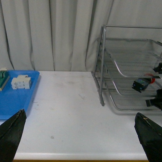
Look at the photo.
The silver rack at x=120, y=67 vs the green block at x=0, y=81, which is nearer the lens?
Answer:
the silver rack
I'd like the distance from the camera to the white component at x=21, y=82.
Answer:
roughly 0.567 m
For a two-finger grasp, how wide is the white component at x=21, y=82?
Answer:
roughly 0.082 m
